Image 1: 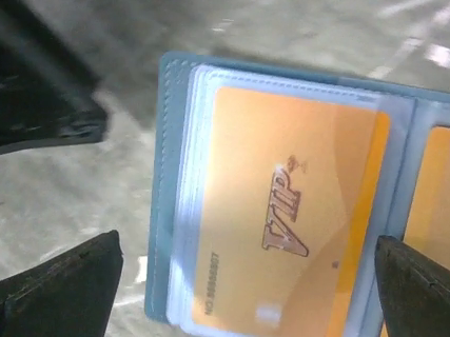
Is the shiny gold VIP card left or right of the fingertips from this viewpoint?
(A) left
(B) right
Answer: (B)
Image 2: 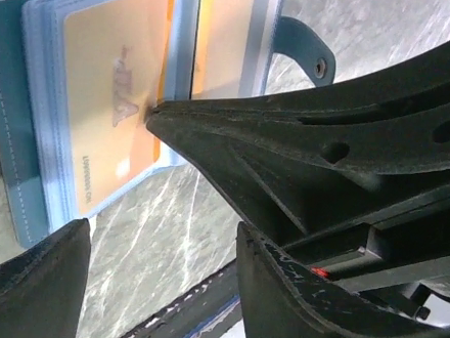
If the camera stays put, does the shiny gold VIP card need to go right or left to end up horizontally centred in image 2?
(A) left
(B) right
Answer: (B)
